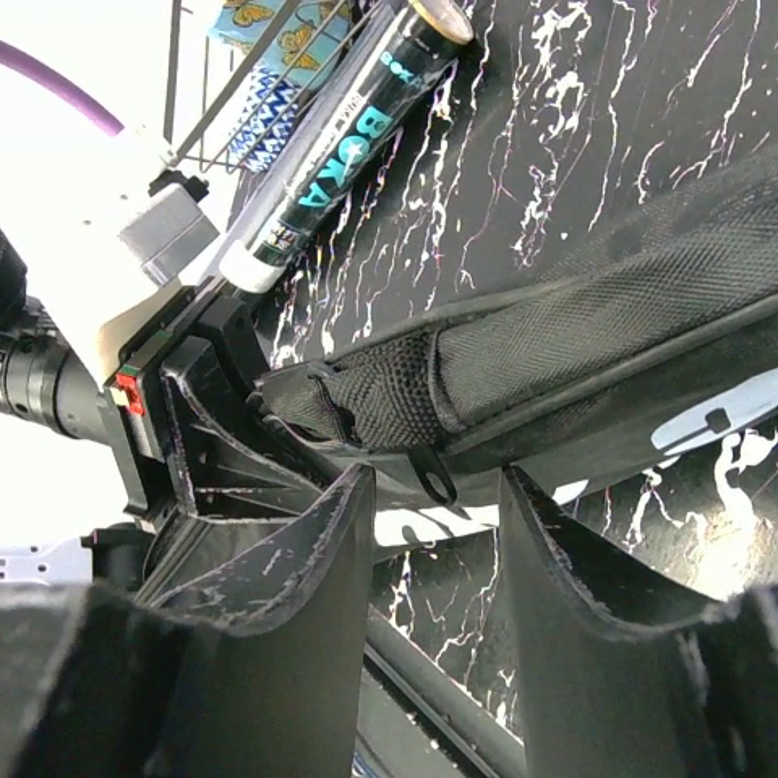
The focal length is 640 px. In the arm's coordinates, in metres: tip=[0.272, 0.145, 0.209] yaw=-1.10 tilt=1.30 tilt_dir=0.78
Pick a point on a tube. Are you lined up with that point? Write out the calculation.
Tube: pixel (49, 80)
Going straight down, the gripper lands at: (775, 522)
Offset right in the picture ≈ -0.079 m
Offset up in the picture ≈ 0.120 m
Picture right, in the arm's axes = (cos(yaw), sin(yaw)) = (cos(-1.10), sin(-1.10)) = (0.454, -0.891)
Picture up, in the arm's axes = (-sin(yaw), cos(yaw)) = (0.891, 0.454)
Move = offset right * picture right + offset up * picture up = -0.079 * (0.454, -0.891) + 0.120 * (0.891, 0.454) = (0.071, 0.125) m
Goal = tip + move = (0.272, 0.145) + (0.071, 0.125) = (0.343, 0.270) m
Length of the move = sqrt(0.071^2 + 0.125^2) = 0.144 m
Lined up (within 0.02 m)? 0.144 >= 0.02, so no
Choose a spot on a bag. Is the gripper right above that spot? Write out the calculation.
Bag: pixel (752, 287)
Going straight down, the gripper lands at: (775, 522)
Offset right in the picture ≈ 0.067 m, after correcting for the viewing angle (in raw pixels, the point is left of the landing spot)
Offset up in the picture ≈ 0.032 m
Picture right, in the arm's axes = (cos(yaw), sin(yaw)) = (cos(-1.10), sin(-1.10)) = (0.454, -0.891)
Picture up, in the arm's axes = (-sin(yaw), cos(yaw)) = (0.891, 0.454)
Move = offset right * picture right + offset up * picture up = 0.067 * (0.454, -0.891) + 0.032 * (0.891, 0.454) = (0.059, -0.045) m
Goal = tip + move = (0.272, 0.145) + (0.059, -0.045) = (0.331, 0.100) m
Length of the move = sqrt(0.059^2 + (-0.045)^2) = 0.074 m
Lined up (within 0.02 m)? 0.074 >= 0.02, so no
